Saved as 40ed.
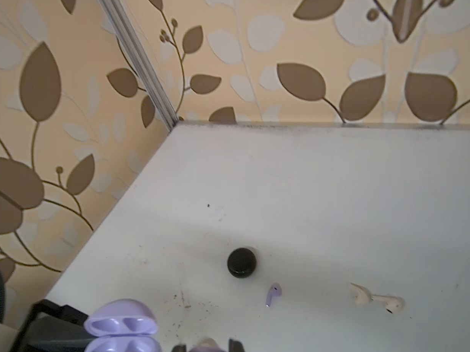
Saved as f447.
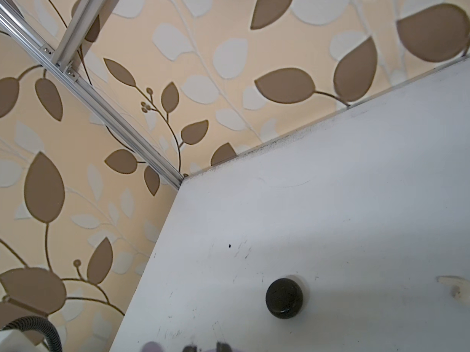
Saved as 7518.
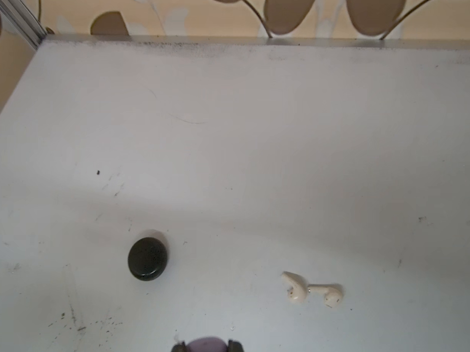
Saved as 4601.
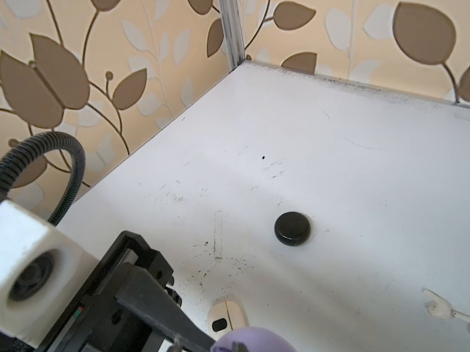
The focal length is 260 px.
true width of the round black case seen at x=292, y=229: 1.9 inches.
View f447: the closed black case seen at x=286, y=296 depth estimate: 12.9 inches.
